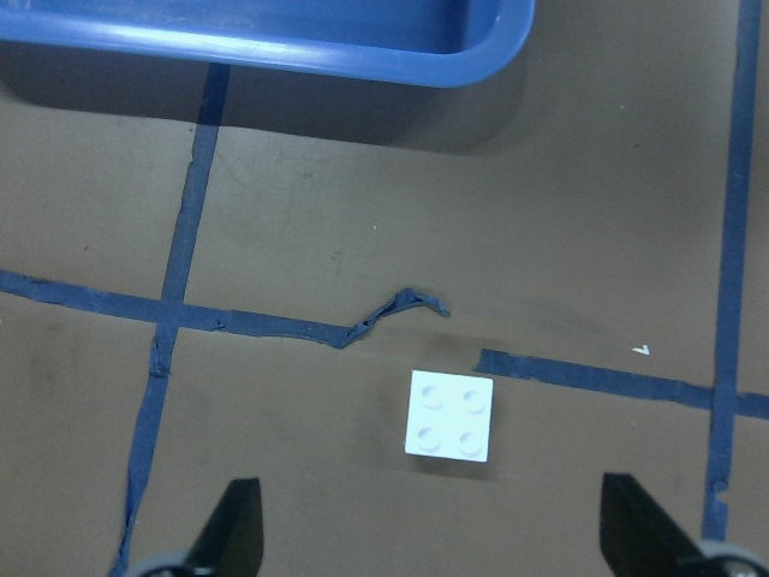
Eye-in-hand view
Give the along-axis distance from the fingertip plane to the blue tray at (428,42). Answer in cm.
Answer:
approx. 11.5 centimeters
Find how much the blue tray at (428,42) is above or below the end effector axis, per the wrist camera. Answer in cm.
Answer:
up: 15.9 centimeters
